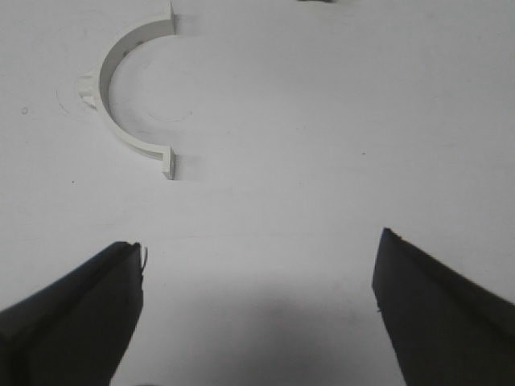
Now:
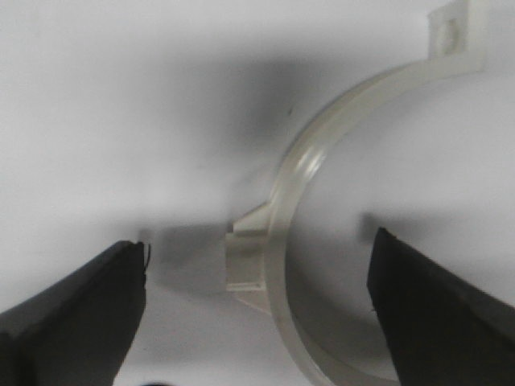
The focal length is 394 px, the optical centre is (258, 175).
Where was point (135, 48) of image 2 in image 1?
[415, 55]
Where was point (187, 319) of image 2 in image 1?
[434, 154]
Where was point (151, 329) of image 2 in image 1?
[419, 156]
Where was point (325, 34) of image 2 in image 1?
[482, 55]
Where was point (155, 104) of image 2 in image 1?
[421, 73]
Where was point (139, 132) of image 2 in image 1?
[415, 82]
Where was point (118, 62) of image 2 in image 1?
[409, 59]
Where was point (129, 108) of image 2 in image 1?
[412, 74]
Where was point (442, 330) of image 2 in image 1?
on the gripper
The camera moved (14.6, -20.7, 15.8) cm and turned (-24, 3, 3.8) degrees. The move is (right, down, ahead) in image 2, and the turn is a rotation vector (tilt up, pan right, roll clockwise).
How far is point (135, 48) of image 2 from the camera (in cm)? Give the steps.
Same point in image 1: (415, 55)
Lens distortion: small
Without the rotation = (415, 55) rotated by (24, -3, -3.8) degrees = (413, -174)
Shift in x = 413 - 135 = 278 px
Pixels from centre = 413 - 258 = 155 px
Depth = (focal length × move right - pixels from centre × move ahead) / shift = (394 × 14.6 - 155 × 15.8) / 278 = (5752.4 - 2449) / 278 = 3303.4 / 278 = 11.9 cm
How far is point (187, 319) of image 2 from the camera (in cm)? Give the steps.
Same point in image 1: (434, 154)
Lens distortion: small
Without the rotation = (434, 154) rotated by (24, -3, -3.8) degrees = (422, -36)
Shift in y = -36 - 319 = -355 px
Pixels from centre = -36 - 175 = -211 px
Depth = (focal length × move down - pixels from centre × move ahead) / shift = (394 × (-20.7) - (-211) × 15.8) / (-355) = (-8155.8 - (-3333.8)) / (-355) = -4822 / (-355) = 13.6 cm
